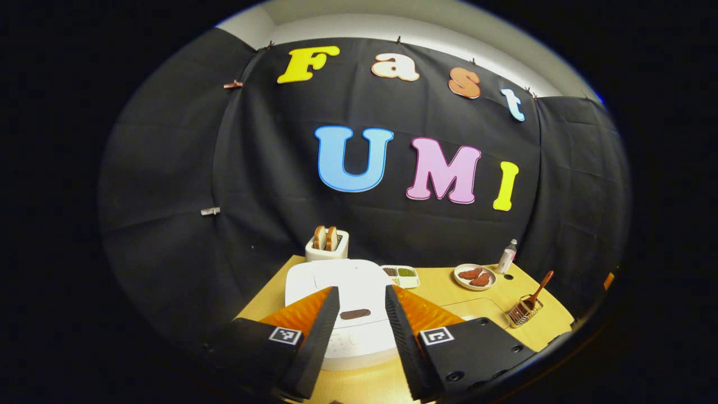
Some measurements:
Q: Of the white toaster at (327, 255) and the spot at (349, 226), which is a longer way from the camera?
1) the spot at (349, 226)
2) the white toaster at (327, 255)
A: 1) the spot at (349, 226)
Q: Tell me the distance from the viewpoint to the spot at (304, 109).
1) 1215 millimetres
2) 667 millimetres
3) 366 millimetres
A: 2) 667 millimetres
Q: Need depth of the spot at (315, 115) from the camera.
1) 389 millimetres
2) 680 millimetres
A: 2) 680 millimetres
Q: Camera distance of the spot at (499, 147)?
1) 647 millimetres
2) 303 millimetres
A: 1) 647 millimetres
